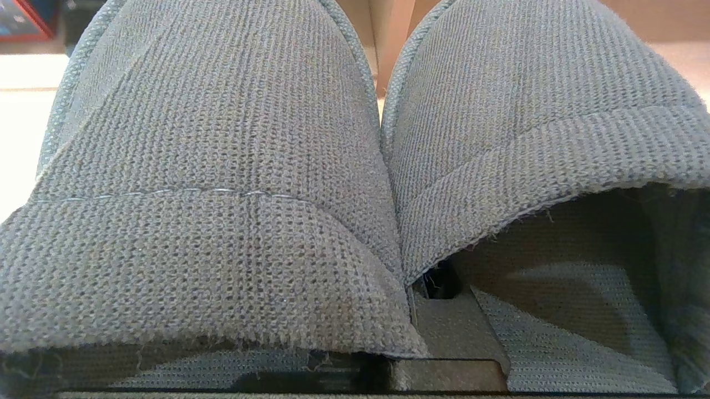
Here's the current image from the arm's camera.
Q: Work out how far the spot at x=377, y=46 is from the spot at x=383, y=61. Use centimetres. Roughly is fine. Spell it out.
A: Three centimetres.
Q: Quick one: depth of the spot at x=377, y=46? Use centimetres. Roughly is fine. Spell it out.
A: Sixty-nine centimetres.
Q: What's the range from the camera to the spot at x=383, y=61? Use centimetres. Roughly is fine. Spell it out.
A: Sixty-nine centimetres.
